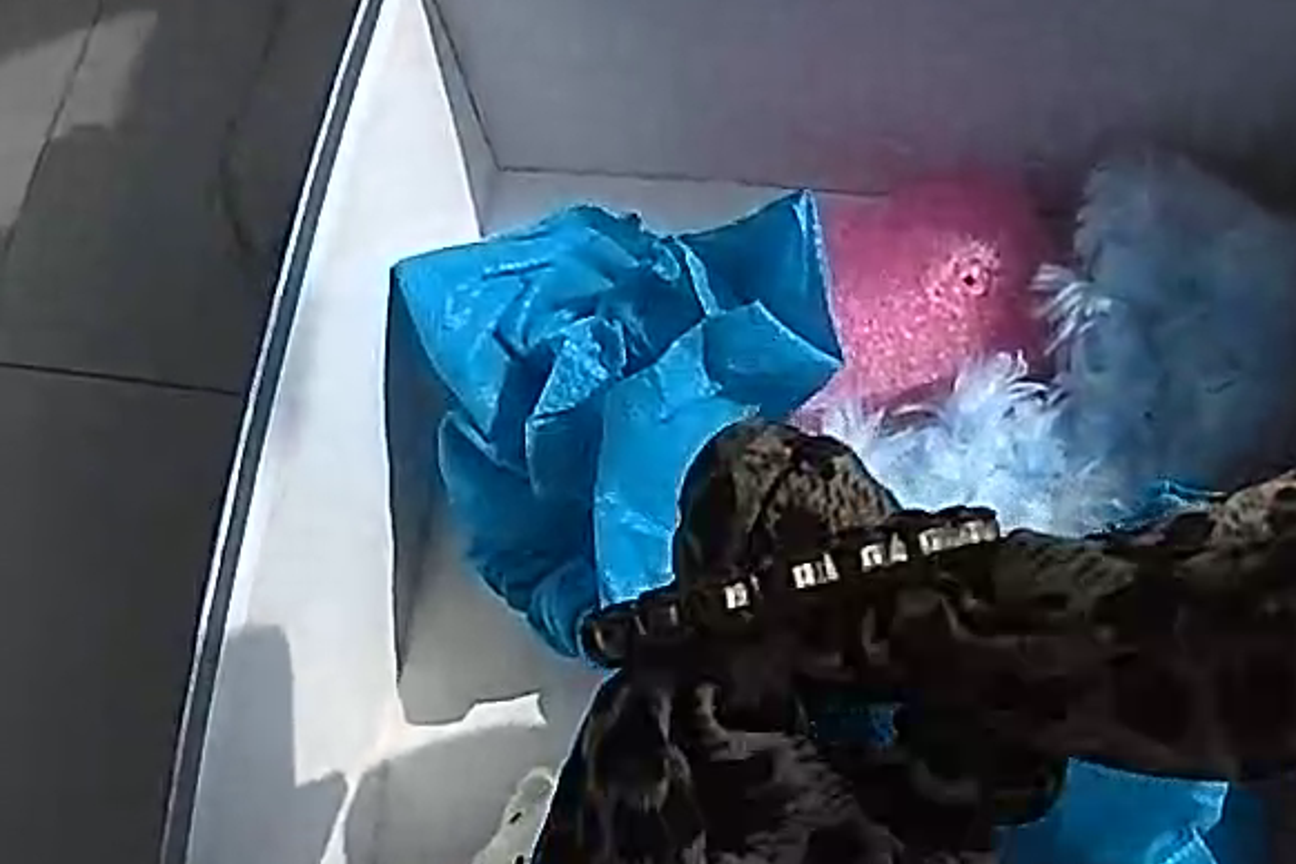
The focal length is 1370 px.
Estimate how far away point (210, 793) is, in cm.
18.7
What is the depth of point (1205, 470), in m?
0.25
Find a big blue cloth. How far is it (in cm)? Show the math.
Pixel: (586, 341)
Edge pixels: (439, 464), (839, 366)
Apparent span = √((839 − 439)² + (464 − 366)²) = 412 px
Physical span ≈ 7.7 cm
Distance from the camera = focal length × physical span / apparent span = 1370 × 7.7 / 412 = 25.6 cm
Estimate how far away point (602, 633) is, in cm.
10.2
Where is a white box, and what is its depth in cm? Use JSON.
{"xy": [673, 50], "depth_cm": 26.3}
